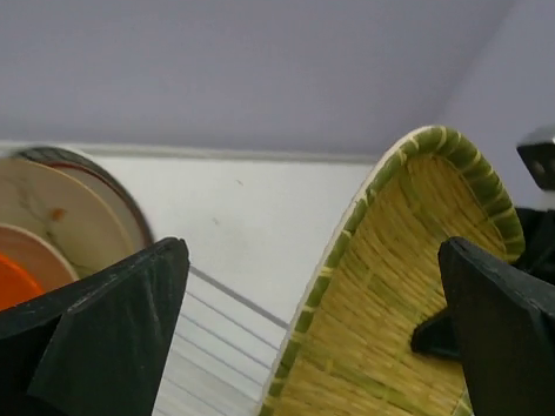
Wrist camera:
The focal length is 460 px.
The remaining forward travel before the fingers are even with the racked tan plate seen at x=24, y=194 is 18.0 centimeters.
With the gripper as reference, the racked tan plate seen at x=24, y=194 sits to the left.
